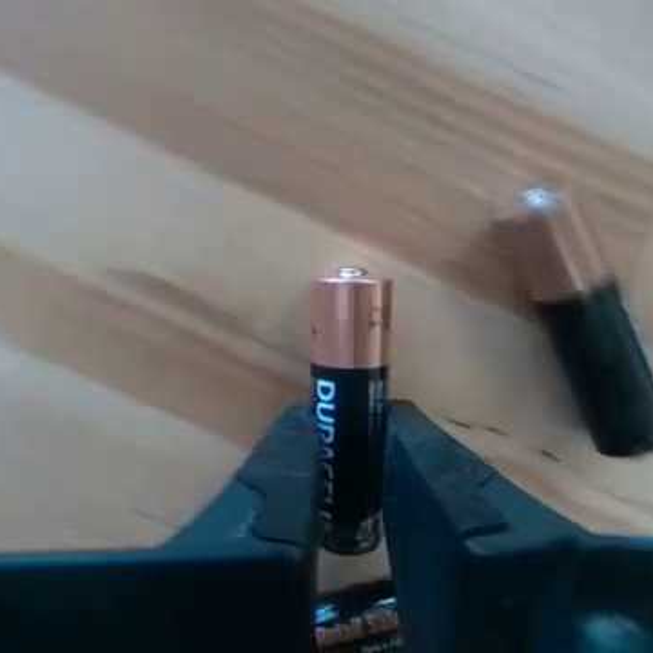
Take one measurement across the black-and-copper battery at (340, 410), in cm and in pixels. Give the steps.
Actual size ≈ 1.2 cm
Endpoints: (315, 410), (388, 411)
Size in pixels = √((388 − 315)² + (411 − 410)²) = 73 px
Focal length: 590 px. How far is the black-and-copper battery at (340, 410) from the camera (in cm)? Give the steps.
Distance from the camera = focal length × actual size ÷ size in pixels = 590 × 1.2 ÷ 73 = 9.7 cm
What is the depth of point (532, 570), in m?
0.046
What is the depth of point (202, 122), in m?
0.104
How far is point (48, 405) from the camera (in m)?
0.110
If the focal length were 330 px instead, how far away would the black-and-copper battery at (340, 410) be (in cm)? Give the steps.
Distance from the camera = focal length × actual size ÷ size in pixels = 330 × 1.2 ÷ 73 = 5.4 cm
